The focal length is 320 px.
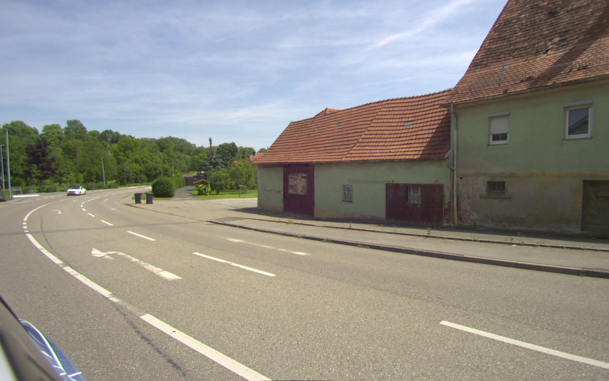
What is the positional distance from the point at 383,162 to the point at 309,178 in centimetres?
672

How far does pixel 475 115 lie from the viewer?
12843 mm

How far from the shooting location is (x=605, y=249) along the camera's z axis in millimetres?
7141

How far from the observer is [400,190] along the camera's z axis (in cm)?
1535

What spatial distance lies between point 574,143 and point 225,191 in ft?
146

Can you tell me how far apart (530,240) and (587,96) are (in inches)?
209

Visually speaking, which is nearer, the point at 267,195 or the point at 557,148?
the point at 557,148

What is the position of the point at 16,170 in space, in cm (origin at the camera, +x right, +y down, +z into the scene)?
(-5524, -360, 6161)

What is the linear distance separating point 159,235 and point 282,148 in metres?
16.1

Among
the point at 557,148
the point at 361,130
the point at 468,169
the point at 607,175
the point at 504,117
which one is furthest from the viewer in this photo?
the point at 361,130

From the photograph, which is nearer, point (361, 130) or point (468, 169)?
point (468, 169)

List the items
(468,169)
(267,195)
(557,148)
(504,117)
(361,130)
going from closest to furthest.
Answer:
(557,148), (504,117), (468,169), (361,130), (267,195)

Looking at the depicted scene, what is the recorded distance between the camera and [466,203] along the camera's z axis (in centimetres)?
1324

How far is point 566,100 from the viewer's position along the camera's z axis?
1055 cm

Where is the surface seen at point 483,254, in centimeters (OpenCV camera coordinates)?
(416, 143, 717)

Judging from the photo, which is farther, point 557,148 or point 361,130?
point 361,130

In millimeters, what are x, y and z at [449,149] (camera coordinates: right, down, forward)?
(6488, -1690, 13701)

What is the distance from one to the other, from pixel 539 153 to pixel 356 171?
8372 mm

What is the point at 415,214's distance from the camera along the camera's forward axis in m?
14.8

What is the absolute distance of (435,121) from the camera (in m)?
16.1

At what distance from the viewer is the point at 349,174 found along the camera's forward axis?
18.1 meters

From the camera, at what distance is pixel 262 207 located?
89.0 ft

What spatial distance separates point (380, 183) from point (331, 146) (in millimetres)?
5704
